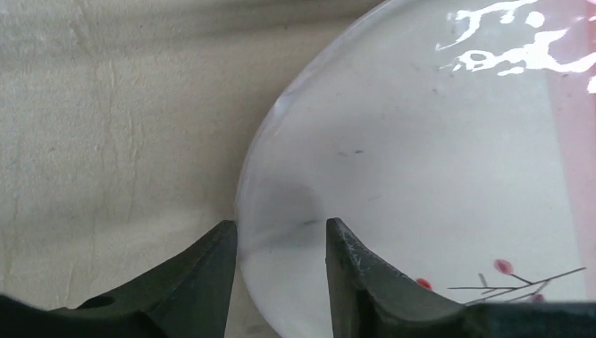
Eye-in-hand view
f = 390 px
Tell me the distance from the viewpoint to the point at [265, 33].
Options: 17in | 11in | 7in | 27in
7in
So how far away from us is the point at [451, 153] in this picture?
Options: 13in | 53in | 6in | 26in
6in
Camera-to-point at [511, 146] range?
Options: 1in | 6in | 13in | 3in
6in
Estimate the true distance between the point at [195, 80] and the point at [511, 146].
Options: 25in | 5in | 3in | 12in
5in
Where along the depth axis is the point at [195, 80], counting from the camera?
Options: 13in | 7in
7in
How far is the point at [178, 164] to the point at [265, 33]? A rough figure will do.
3in
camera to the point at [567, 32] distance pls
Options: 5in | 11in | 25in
5in
